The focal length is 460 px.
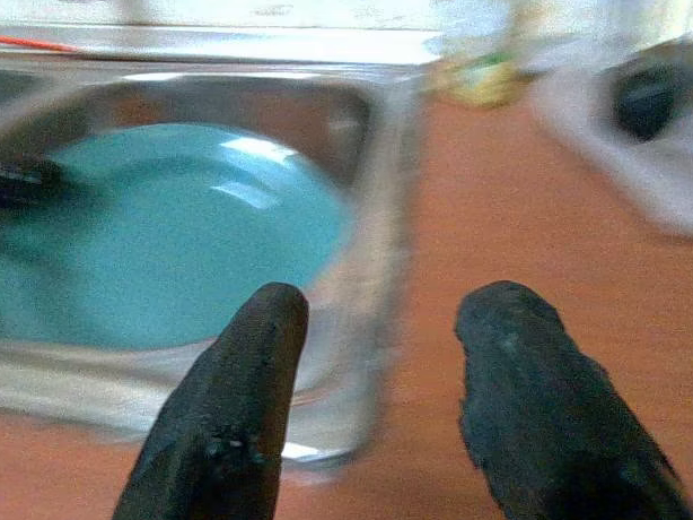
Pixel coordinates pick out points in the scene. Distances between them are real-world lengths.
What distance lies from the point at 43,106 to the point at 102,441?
0.437 metres

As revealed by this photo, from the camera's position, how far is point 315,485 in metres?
0.156

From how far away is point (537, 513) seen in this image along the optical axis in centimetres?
6.2

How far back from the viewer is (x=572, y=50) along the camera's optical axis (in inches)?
18.03

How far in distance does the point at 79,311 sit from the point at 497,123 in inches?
13.10

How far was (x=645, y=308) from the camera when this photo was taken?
0.675 feet

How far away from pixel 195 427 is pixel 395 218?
0.221 metres

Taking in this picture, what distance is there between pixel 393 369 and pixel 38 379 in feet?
0.488

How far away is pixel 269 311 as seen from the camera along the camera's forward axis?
0.087 metres

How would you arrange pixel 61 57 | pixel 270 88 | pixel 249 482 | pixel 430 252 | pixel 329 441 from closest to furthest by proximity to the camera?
pixel 249 482
pixel 329 441
pixel 430 252
pixel 270 88
pixel 61 57

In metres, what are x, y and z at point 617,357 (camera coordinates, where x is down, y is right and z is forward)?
(0.040, 0.110, 0.185)

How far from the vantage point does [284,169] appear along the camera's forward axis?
1.057ft

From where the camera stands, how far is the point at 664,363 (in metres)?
0.181

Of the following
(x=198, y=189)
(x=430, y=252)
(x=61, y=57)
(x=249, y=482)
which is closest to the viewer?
(x=249, y=482)

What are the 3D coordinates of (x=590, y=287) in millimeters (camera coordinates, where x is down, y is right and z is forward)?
(13, 118, 221)

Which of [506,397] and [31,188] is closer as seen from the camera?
[506,397]

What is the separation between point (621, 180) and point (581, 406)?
29.0 centimetres

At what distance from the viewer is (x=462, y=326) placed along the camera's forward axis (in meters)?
0.097

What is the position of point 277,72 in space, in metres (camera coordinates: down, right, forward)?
(-0.207, -0.077, 0.502)

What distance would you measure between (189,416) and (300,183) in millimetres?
261

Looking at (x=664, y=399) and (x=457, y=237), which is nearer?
(x=664, y=399)

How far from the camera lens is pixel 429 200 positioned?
0.289m
